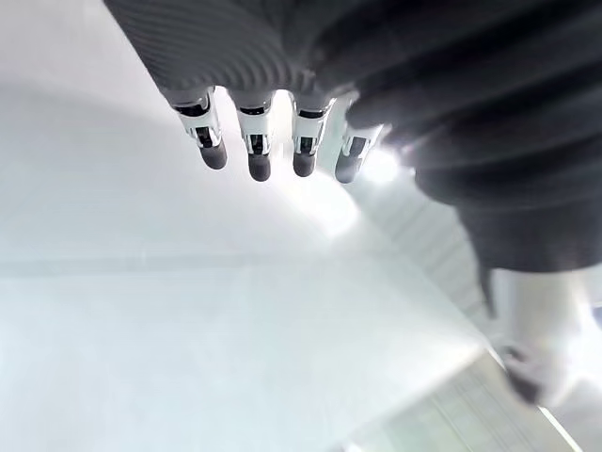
Query: Tell me how far into the scene pixel <578, 202> sits, measured from the camera. (in mm)
Result: about 71 millimetres
Query: Depth estimate for pixel <572, 255>, please. (in mm)
Result: about 113 millimetres
Query: Can you tell me whether pixel <575, 282> or pixel <542, 241> is closer to the camera?
Result: pixel <542, 241>
Query: distance pixel <499, 121> and pixel <542, 144>
(in mm)
Result: about 11 millimetres
